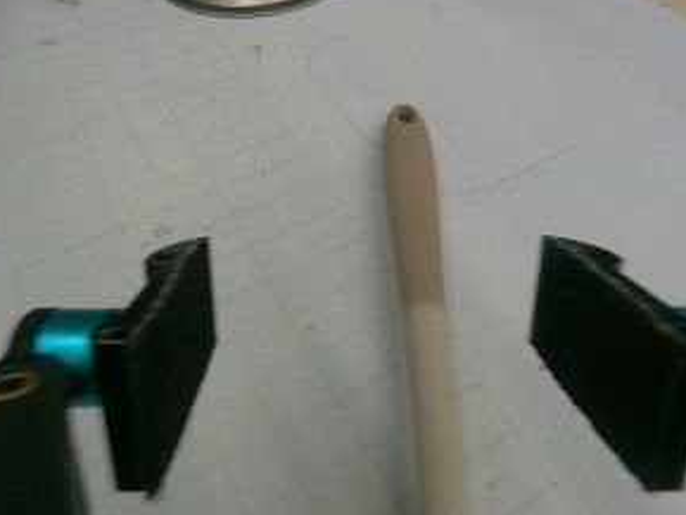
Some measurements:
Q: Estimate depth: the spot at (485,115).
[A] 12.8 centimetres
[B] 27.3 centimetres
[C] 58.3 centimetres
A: [B]
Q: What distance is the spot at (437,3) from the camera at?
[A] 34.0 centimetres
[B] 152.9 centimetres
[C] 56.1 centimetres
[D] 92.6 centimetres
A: [A]
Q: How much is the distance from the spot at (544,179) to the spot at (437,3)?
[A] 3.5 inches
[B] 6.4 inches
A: [B]
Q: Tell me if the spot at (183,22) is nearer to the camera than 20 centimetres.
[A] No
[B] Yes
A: [A]
